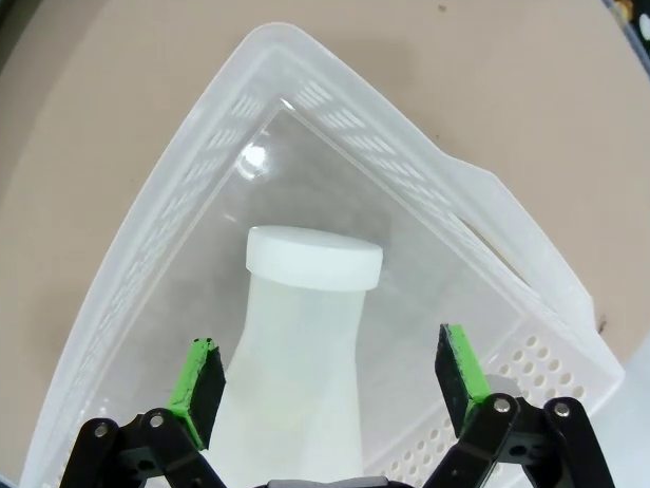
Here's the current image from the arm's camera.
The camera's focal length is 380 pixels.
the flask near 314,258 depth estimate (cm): 12.2
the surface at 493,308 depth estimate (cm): 20.1
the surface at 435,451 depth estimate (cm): 20.6
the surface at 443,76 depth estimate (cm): 15.7
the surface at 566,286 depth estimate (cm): 11.0
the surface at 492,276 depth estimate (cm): 19.2
